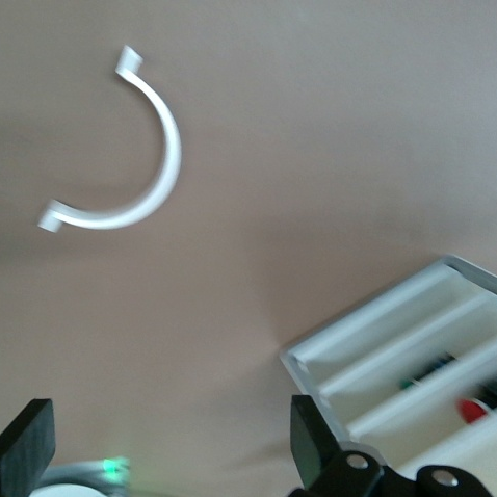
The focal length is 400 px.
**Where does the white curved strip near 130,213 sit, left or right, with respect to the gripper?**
Left

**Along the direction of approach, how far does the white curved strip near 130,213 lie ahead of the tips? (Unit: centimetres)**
28.2 cm

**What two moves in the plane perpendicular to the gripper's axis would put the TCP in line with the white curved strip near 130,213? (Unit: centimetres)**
6.5 cm to the left, 8.2 cm up

